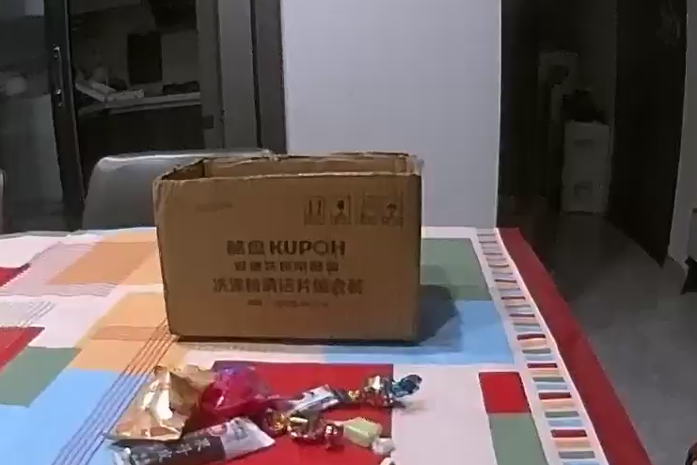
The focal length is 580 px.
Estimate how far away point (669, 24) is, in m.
2.374
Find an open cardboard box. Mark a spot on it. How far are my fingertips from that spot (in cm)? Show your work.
Where the fingertips would meet: pixel (342, 461), depth ~ 12.9 cm
Open cardboard box: pixel (290, 255), depth ~ 49.6 cm
Ahead = object depth - fingertip depth = 49.6 - 12.9 = 36.7 cm
Right of the fingertips ~ -4.2 cm
Down from the fingertips ~ -7.5 cm
Straight-line distance = sqrt(ahead**2 + right**2 + down**2) = sqrt(36.7**2 + (-4.2)**2 + (-7.5)**2) = 37.7 cm
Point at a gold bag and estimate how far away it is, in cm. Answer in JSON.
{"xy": [165, 406], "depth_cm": 38.9}
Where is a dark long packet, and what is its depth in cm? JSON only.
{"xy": [188, 454], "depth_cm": 36.7}
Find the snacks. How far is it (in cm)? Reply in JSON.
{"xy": [305, 428], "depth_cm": 39.4}
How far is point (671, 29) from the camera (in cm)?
235.5
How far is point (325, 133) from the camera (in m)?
1.573
